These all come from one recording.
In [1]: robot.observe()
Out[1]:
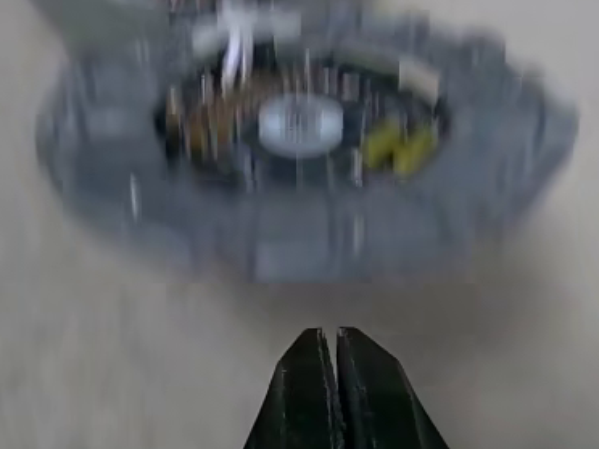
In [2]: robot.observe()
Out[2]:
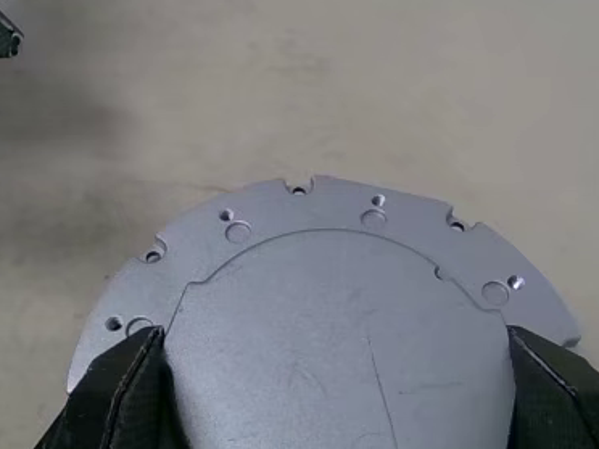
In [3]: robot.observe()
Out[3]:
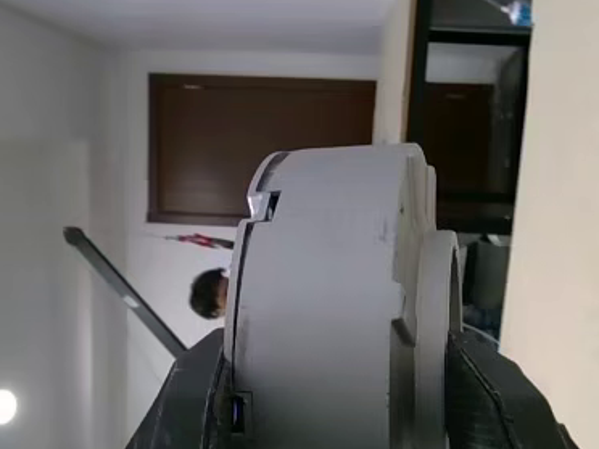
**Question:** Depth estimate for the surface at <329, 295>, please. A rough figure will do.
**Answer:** approx. 9 cm

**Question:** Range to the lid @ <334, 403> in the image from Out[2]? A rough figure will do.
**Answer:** approx. 9 cm

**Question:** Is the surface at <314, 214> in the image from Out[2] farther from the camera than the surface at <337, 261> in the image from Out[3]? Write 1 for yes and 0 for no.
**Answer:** 1

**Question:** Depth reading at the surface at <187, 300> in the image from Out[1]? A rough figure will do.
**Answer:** approx. 14 cm

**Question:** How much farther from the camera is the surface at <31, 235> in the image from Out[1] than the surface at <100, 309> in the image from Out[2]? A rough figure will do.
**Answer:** 4 cm

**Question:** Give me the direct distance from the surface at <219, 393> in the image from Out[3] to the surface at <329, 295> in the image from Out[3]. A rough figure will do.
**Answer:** approx. 2 cm

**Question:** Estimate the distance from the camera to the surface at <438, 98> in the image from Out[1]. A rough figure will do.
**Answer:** approx. 12 cm

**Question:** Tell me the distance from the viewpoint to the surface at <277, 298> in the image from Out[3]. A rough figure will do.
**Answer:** approx. 9 cm

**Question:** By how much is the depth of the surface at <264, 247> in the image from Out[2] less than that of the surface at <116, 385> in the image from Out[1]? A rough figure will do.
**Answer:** 2 cm

